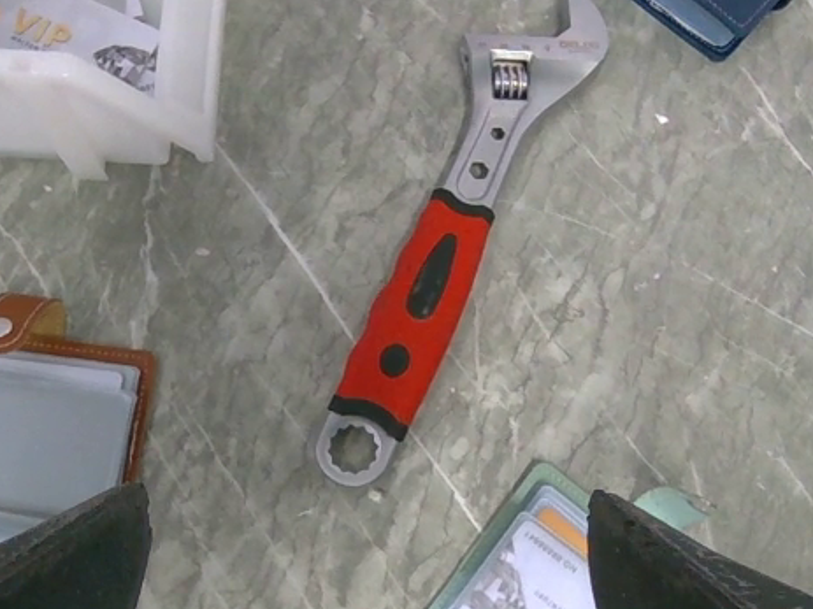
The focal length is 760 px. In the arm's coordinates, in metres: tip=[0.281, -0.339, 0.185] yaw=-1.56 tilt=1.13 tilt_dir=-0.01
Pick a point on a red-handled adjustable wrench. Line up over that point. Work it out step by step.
Red-handled adjustable wrench: at (525, 69)
Spot straight below the gripper: (360, 557)
Gap right in the image ≈ 0.070 m
Gap up in the image ≈ 0.219 m
Image right, in the arm's axes = (cos(yaw), sin(yaw)) = (cos(-1.56), sin(-1.56)) = (0.011, -1.000)
Image up, in the arm's axes = (-sin(yaw), cos(yaw)) = (1.000, 0.011)
Move = gap right * image right + gap up * image up = 0.070 * (0.011, -1.000) + 0.219 * (1.000, 0.011) = (0.220, -0.068) m
New position = tip + move = (0.281, -0.339) + (0.220, -0.068) = (0.501, -0.407) m
Length of the move = sqrt(0.220^2 + (-0.068)^2) = 0.230 m
Lined up before moving (within 0.02 m)? 0.230 >= 0.02, so no
